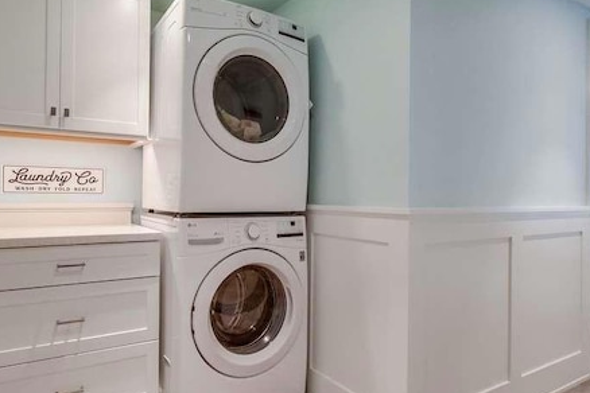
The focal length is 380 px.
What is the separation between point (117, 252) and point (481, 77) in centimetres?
189

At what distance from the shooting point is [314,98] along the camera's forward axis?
2.13 meters

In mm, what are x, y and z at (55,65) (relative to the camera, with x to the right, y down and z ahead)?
(-1170, -640, 1729)

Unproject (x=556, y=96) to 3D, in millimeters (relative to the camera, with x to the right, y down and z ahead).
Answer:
(1462, -565, 2343)

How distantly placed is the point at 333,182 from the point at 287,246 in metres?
0.41

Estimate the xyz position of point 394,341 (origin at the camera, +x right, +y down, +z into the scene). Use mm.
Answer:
(407, 614, 1647)

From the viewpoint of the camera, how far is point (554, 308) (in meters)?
2.29

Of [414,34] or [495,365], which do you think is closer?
[414,34]

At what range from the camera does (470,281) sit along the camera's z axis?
1.85 meters

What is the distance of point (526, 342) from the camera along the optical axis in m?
2.11

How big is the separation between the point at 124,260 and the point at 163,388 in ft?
2.15

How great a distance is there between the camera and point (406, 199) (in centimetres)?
161

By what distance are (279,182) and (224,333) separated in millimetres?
803

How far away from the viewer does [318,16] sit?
2128 mm

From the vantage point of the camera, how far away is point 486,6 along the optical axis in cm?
196

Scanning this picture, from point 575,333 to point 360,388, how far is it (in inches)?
58.6

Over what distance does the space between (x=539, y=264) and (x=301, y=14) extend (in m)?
1.93

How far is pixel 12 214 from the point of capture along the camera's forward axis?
1881mm

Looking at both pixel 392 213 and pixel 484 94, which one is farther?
pixel 484 94

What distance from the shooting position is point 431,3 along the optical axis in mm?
1707
